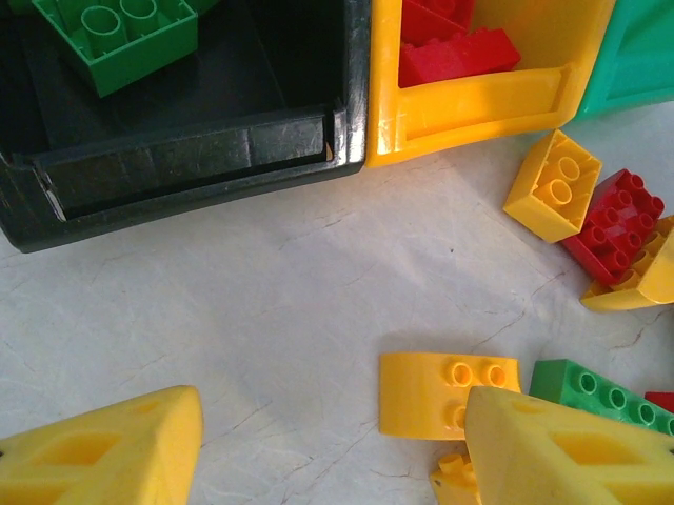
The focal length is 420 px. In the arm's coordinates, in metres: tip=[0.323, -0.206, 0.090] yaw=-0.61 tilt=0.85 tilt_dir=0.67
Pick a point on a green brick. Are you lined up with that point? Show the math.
Green brick: at (116, 41)
Going straight down, the gripper lands at: (276, 409)
Gap right in the picture ≈ -0.072 m
Gap up in the picture ≈ 0.130 m
Picture right, in the arm's axes = (cos(yaw), sin(yaw)) = (cos(-0.61), sin(-0.61)) = (0.820, -0.573)
Picture up, in the arm's axes = (-sin(yaw), cos(yaw)) = (0.573, 0.820)
Move = gap right · picture right + gap up · picture up = -0.072 · (0.820, -0.573) + 0.130 · (0.573, 0.820) = (0.015, 0.148) m
New position = tip + move = (0.323, -0.206) + (0.015, 0.148) = (0.338, -0.058) m
Distance to move = √(0.015² + 0.148²) = 0.149 m
Lined up (within 0.02 m)? 0.149 ≥ 0.02, so no
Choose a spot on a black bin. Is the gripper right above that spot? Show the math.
Black bin: at (191, 137)
Going straight down, the gripper lands at: (276, 409)
Gap right in the picture ≈ -0.039 m
Gap up in the picture ≈ 0.080 m
Picture right, in the arm's axes = (cos(yaw), sin(yaw)) = (cos(-0.61), sin(-0.61)) = (0.820, -0.573)
Picture up, in the arm's axes = (-sin(yaw), cos(yaw)) = (0.573, 0.820)
Move = gap right · picture right + gap up · picture up = -0.039 · (0.820, -0.573) + 0.080 · (0.573, 0.820) = (0.014, 0.088) m
New position = tip + move = (0.323, -0.206) + (0.014, 0.088) = (0.337, -0.118) m
Distance to move = √(0.014² + 0.088²) = 0.089 m
Lined up (within 0.02 m)? 0.089 ≥ 0.02, so no
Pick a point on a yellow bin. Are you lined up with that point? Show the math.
Yellow bin: at (429, 118)
Going straight down, the gripper lands at: (276, 409)
Gap right in the picture ≈ 0.049 m
Gap up in the picture ≈ 0.109 m
Picture right, in the arm's axes = (cos(yaw), sin(yaw)) = (cos(-0.61), sin(-0.61)) = (0.820, -0.573)
Picture up, in the arm's axes = (-sin(yaw), cos(yaw)) = (0.573, 0.820)
Move = gap right · picture right + gap up · picture up = 0.049 · (0.820, -0.573) + 0.109 · (0.573, 0.820) = (0.103, 0.061) m
New position = tip + move = (0.323, -0.206) + (0.103, 0.061) = (0.426, -0.145) m
Distance to move = √(0.103² + 0.061²) = 0.120 m
Lined up (within 0.02 m)? 0.120 ≥ 0.02, so no
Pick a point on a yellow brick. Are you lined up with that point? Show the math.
Yellow brick: at (551, 194)
Going straight down, the gripper lands at: (276, 409)
Gap right in the picture ≈ 0.125 m
Gap up in the picture ≈ 0.096 m
Picture right, in the arm's axes = (cos(yaw), sin(yaw)) = (cos(-0.61), sin(-0.61)) = (0.820, -0.573)
Picture up, in the arm's axes = (-sin(yaw), cos(yaw)) = (0.573, 0.820)
Move = gap right · picture right + gap up · picture up = 0.125 · (0.820, -0.573) + 0.096 · (0.573, 0.820) = (0.158, 0.007) m
New position = tip + move = (0.323, -0.206) + (0.158, 0.007) = (0.481, -0.199) m
Distance to move = √(0.158² + 0.007²) = 0.158 m
Lined up (within 0.02 m)? 0.158 ≥ 0.02, so no
